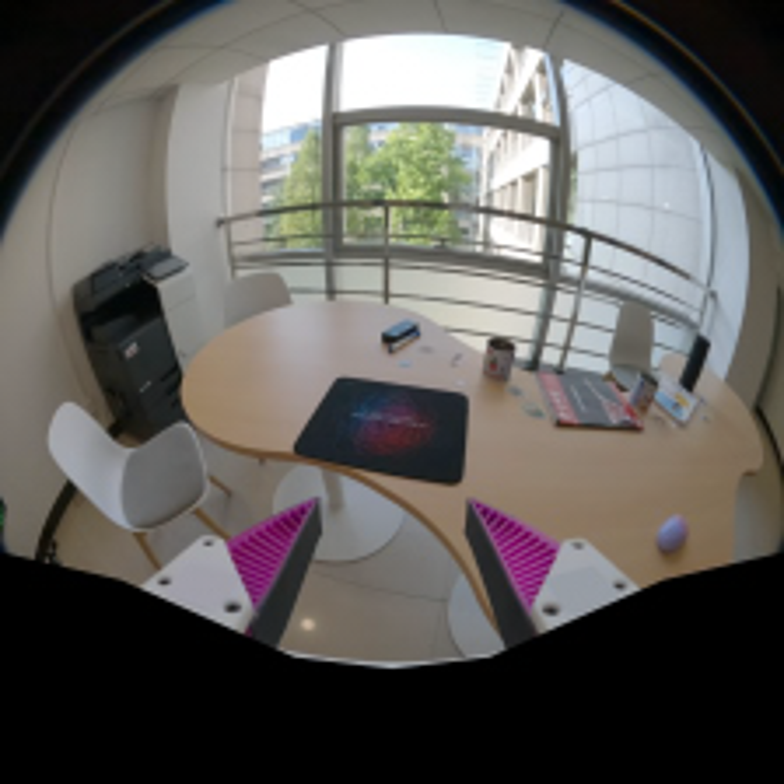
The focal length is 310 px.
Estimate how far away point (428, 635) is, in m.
0.802
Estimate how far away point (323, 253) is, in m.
2.004
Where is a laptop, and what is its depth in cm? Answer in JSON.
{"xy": [589, 397], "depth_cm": 65.4}
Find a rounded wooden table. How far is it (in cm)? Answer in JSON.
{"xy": [316, 369], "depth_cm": 74.6}
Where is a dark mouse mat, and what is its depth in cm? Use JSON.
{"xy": [383, 428], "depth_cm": 57.1}
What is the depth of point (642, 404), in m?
0.610
